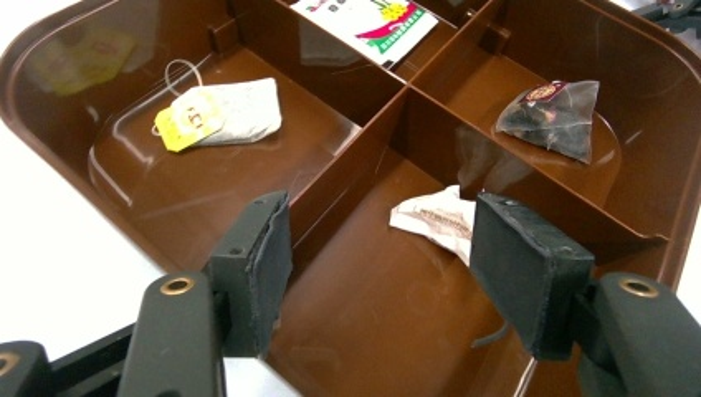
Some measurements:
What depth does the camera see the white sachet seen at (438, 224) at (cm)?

17.2 cm

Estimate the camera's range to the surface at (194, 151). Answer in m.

0.189 m

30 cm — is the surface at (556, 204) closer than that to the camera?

Yep

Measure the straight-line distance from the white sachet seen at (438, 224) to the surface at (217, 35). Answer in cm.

16.7 cm

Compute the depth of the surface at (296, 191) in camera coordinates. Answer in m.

0.187 m

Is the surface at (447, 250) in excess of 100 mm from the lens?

Yep

